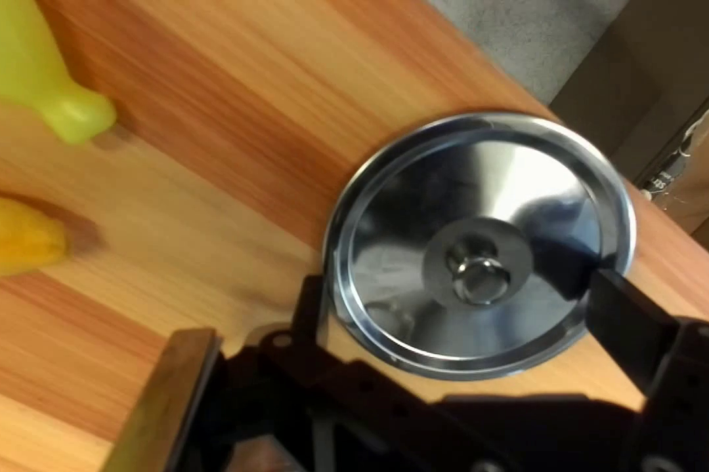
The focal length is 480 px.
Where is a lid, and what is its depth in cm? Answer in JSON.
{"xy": [476, 204], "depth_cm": 15.1}
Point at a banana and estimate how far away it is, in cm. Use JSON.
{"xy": [7, 58], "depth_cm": 11.3}
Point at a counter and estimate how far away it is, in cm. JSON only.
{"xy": [220, 150], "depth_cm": 14.5}
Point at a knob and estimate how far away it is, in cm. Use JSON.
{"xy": [480, 280], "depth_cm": 15.5}
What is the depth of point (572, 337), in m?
0.17
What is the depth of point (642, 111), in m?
0.47
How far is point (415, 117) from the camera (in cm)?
14.2
